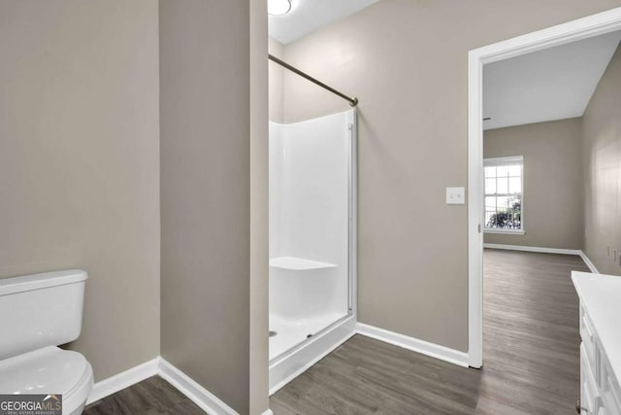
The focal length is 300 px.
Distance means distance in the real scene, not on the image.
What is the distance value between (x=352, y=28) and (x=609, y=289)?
241cm

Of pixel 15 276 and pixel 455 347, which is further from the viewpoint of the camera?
pixel 455 347

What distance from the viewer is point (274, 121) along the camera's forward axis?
293 cm

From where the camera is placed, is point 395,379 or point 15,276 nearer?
point 15,276

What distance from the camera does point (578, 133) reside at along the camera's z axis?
577 cm

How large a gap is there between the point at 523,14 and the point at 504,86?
301 centimetres

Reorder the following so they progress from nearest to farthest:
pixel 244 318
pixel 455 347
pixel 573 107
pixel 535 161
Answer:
pixel 244 318, pixel 455 347, pixel 573 107, pixel 535 161

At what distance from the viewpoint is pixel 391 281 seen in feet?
7.45

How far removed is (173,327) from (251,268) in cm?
82

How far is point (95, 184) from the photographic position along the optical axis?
1593 millimetres

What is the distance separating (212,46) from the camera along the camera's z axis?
1.50m

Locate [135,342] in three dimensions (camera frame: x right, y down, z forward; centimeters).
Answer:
(-103, 79, 175)

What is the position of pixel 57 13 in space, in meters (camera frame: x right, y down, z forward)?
(-1.24, -0.95, 1.46)

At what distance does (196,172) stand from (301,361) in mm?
1295

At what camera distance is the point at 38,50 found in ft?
4.62

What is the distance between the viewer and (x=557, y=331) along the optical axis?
2.43m

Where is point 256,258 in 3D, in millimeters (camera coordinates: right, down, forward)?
(-244, 228, 1352)

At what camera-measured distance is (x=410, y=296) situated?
2.18 meters

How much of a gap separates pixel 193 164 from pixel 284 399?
1.35 meters

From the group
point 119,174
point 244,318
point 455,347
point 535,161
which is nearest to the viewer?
point 244,318

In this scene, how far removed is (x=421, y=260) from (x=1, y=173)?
2361mm

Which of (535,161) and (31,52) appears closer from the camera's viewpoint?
(31,52)

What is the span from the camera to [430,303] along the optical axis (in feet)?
6.85
